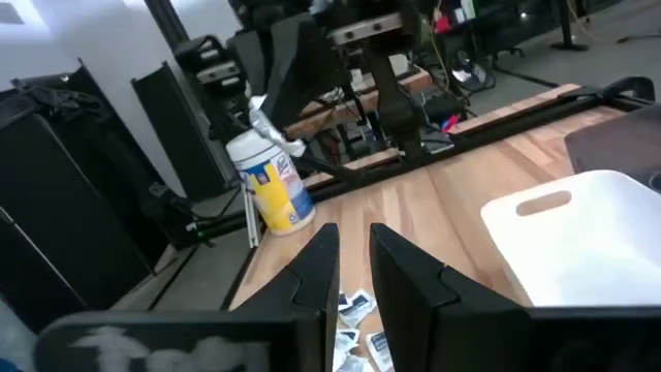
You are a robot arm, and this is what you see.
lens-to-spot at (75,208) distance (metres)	2.5
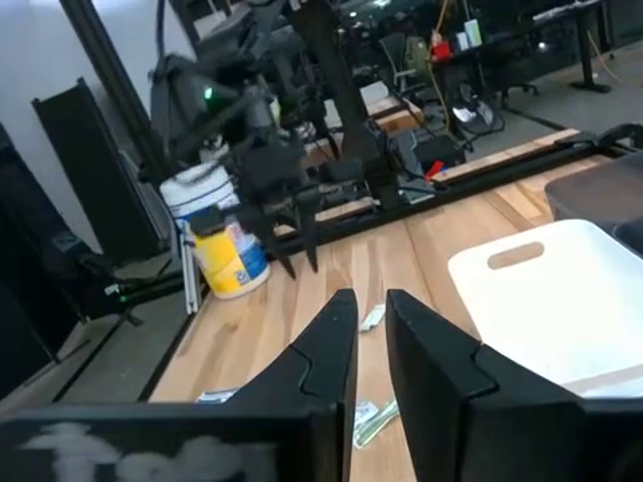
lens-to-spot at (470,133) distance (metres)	3.6
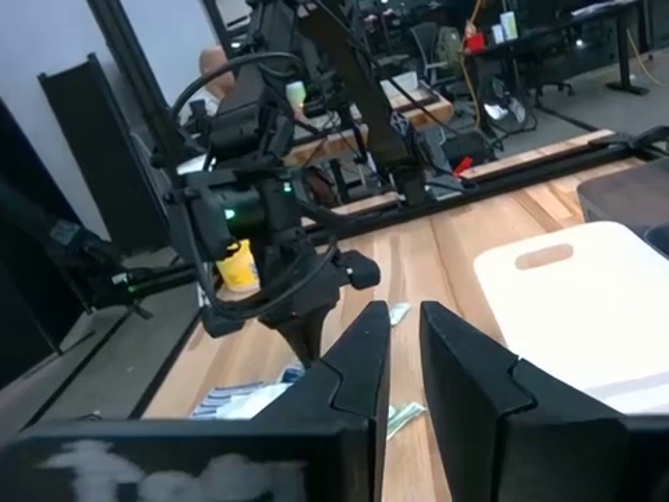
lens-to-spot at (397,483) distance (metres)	0.3
